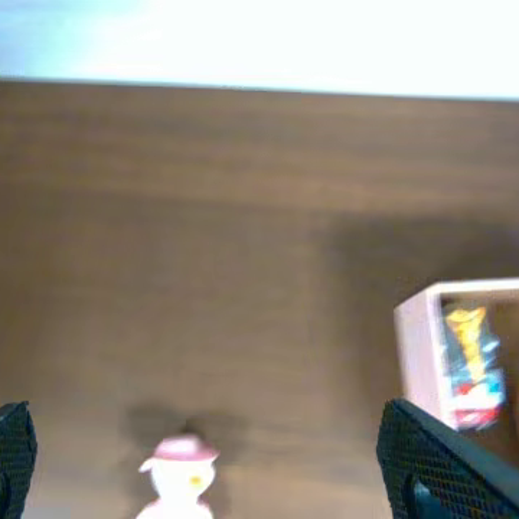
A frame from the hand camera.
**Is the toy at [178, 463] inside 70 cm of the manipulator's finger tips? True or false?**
True

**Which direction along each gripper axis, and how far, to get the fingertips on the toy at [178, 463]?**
2.9 cm to the left, 27.5 cm down, 22.4 cm forward

